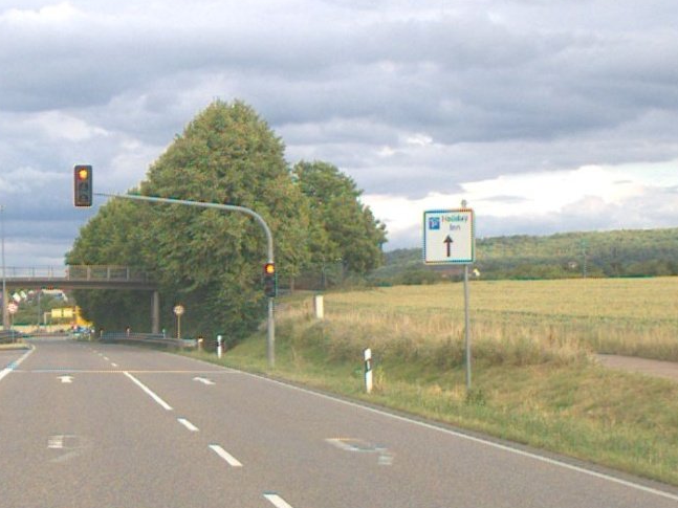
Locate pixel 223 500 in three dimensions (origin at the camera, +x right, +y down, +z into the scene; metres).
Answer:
(-0.97, 1.97, 14.19)

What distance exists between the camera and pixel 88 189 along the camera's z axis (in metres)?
56.6

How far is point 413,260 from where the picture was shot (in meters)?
32.6

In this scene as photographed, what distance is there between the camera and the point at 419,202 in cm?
3293

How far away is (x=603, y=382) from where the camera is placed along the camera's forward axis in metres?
33.2

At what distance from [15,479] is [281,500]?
283 centimetres

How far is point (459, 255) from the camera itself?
108 feet

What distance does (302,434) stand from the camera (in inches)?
906

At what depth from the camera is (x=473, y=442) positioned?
71.6 ft

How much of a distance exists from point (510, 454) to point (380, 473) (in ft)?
10.8

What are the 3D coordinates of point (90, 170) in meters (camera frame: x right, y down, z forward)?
(-8.34, -2.72, 56.54)

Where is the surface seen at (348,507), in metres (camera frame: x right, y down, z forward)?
(0.08, 1.99, 14.00)

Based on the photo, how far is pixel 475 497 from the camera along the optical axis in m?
14.9

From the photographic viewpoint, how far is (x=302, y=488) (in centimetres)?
1544
